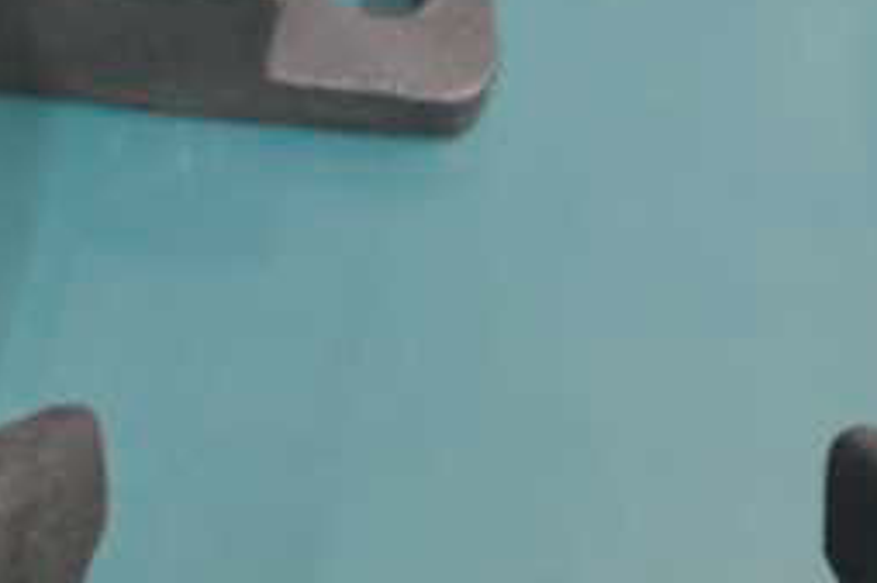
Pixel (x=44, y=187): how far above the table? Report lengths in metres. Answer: 0.000 m
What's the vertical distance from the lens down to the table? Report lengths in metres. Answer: 0.239 m
